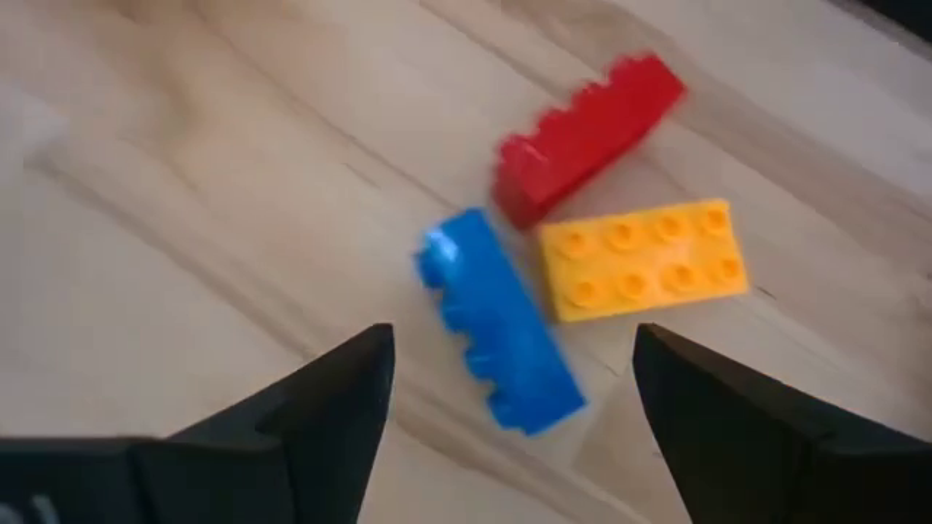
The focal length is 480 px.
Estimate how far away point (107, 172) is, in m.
0.170
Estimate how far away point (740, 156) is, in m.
0.185
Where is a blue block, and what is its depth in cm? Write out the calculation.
Pixel: (487, 307)
Edge pixels: (441, 223), (548, 425)
Size in pixels = √((548 − 441)² + (425 − 223)²) = 229 px
Real size ≈ 6.8 cm
Depth = focal length × real size / size in pixels = 480 × 6.8 / 229 = 14.3 cm
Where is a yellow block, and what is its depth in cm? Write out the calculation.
Pixel: (651, 259)
Edge pixels: (548, 274), (737, 245)
Size in pixels = √((737 − 548)² + (274 − 245)²) = 191 px
Real size ≈ 6.6 cm
Depth = focal length × real size / size in pixels = 480 × 6.6 / 191 = 16.6 cm
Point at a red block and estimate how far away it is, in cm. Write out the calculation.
Pixel: (551, 159)
Edge pixels: (496, 200), (666, 68)
Size in pixels = √((666 − 496)² + (200 − 68)²) = 215 px
Real size ≈ 7.3 cm
Depth = focal length × real size / size in pixels = 480 × 7.3 / 215 = 16.3 cm
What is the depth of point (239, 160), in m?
0.173
